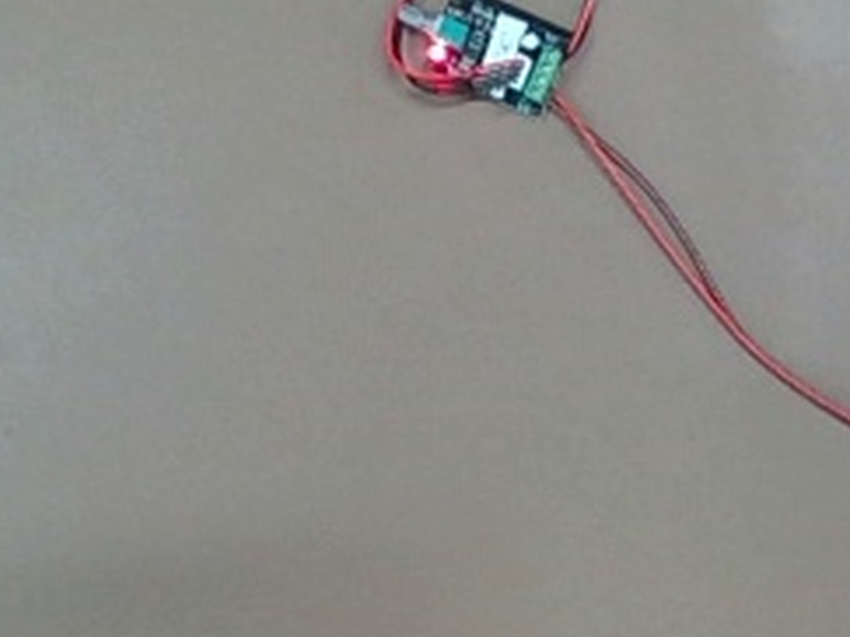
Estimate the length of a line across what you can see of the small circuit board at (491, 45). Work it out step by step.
Actual size ≈ 5.2 cm
Edges: (437, 18), (559, 79)
Size in the image = √((559 − 437)² + (79 − 18)²) = 136 px
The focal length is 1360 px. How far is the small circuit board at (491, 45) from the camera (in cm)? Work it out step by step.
Distance from the camera = focal length × actual size / size in the image = 1360 × 5.2 / 136 = 52.0 cm
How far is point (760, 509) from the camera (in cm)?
56.3
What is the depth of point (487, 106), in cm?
53.5
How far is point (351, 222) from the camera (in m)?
0.542
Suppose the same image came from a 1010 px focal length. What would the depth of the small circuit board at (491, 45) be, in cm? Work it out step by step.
Distance from the camera = focal length × actual size / size in the image = 1010 × 5.2 / 136 = 38.6 cm
